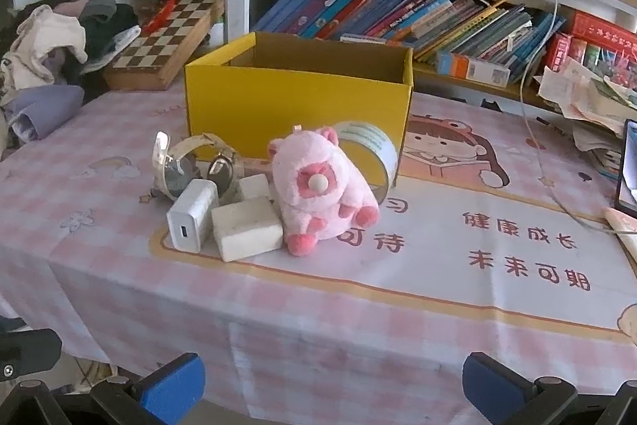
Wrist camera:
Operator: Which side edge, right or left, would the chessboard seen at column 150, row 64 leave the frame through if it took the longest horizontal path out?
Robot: Right.
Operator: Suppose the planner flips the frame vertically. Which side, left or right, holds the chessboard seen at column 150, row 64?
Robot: Left.
